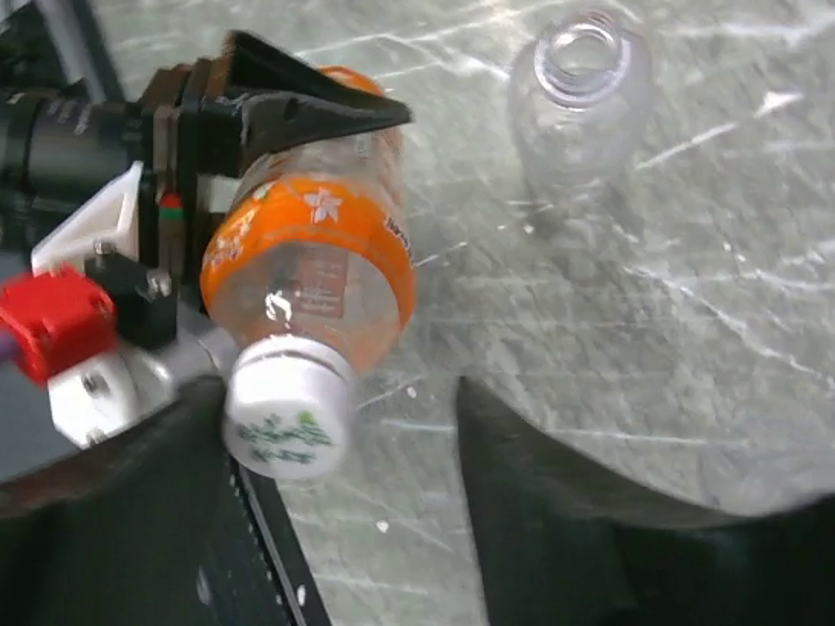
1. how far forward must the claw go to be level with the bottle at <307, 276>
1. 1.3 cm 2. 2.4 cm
2.
